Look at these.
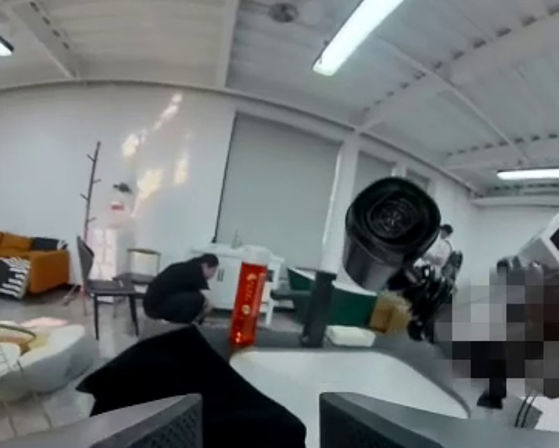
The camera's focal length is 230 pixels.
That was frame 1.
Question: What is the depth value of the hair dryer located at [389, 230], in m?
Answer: 0.16 m.

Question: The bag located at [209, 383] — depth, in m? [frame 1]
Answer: 0.26 m.

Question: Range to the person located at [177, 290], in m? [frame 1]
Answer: 1.73 m.

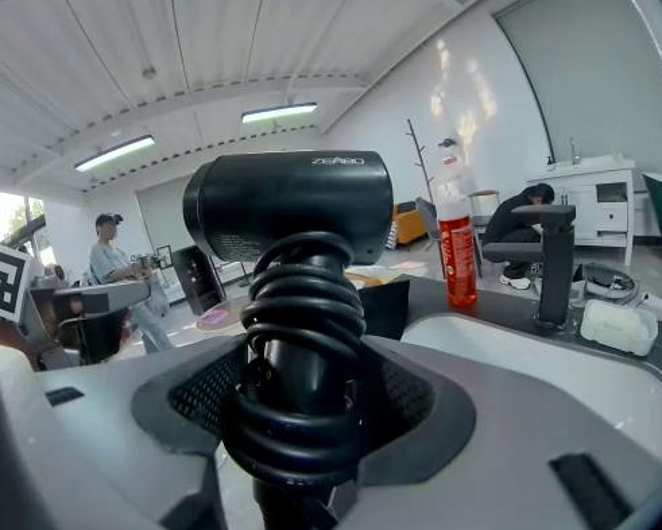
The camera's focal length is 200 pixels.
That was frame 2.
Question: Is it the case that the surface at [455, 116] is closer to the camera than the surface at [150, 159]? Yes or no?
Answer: Yes.

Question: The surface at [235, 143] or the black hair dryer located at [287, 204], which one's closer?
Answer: The black hair dryer located at [287, 204].

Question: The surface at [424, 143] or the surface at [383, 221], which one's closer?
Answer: The surface at [383, 221].

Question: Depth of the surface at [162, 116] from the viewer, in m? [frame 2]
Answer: 1.53 m.

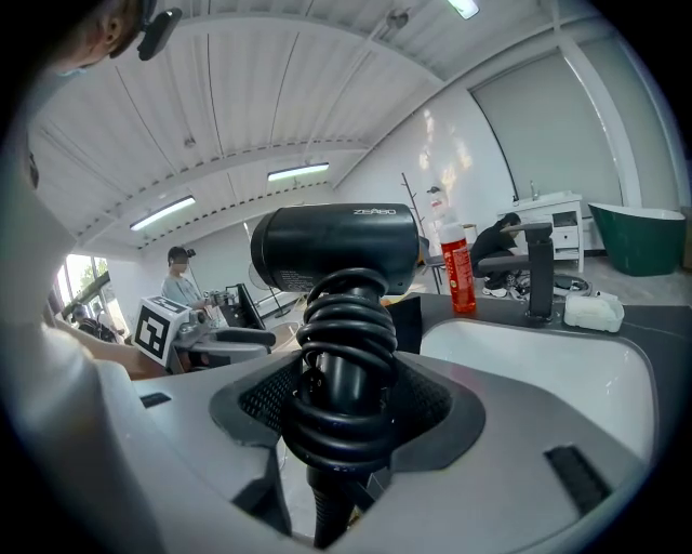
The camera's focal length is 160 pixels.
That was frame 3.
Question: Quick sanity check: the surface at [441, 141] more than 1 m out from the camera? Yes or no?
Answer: Yes.

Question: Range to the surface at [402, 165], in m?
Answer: 2.65 m.

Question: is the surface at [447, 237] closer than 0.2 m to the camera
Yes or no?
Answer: No.

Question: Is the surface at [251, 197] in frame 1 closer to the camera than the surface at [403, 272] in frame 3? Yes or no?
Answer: No.

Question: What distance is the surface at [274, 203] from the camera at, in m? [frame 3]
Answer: 4.03 m.

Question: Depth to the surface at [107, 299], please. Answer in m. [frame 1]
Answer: 2.13 m.

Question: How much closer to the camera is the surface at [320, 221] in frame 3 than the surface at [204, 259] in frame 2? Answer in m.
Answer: 2.62 m.

